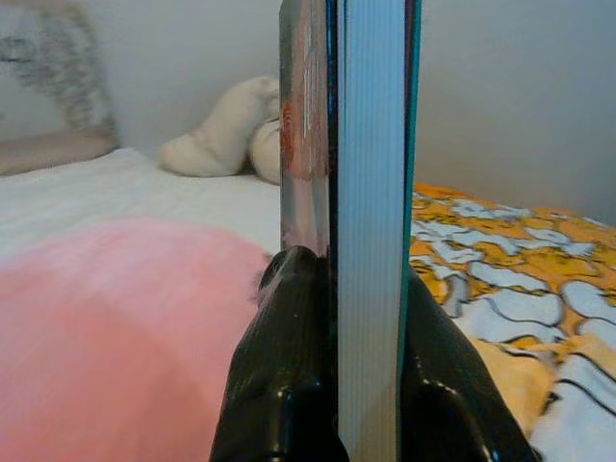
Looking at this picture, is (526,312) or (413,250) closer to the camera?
(526,312)

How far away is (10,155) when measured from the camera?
2.970ft

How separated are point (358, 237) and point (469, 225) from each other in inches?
34.75

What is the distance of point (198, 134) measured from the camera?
3.527 ft

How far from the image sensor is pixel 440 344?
65 millimetres

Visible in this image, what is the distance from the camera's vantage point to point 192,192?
889 mm

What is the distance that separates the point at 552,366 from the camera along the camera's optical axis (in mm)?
354

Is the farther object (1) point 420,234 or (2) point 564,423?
(1) point 420,234

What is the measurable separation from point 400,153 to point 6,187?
3.237 ft

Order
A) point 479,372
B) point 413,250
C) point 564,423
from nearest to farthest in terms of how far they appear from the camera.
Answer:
point 479,372 < point 564,423 < point 413,250

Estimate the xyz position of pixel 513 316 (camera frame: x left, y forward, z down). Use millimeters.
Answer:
(-276, 517, 119)

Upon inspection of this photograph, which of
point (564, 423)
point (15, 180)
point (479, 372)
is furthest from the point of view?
point (15, 180)

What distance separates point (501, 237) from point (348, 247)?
86.6 cm

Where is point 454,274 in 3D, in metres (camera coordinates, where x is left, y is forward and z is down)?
(-0.235, 0.618, 0.076)

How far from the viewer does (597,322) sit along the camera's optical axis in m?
0.517

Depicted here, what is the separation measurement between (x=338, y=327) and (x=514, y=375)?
36.0cm

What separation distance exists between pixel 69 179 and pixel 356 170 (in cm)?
100.1

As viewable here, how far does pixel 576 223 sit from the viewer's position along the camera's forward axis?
0.990m

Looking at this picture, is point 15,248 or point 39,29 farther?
point 39,29

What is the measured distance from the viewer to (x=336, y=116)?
0.063 m

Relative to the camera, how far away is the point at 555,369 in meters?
0.343

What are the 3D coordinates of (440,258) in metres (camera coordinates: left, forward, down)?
(-0.232, 0.678, 0.054)

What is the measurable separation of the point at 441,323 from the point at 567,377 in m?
0.324
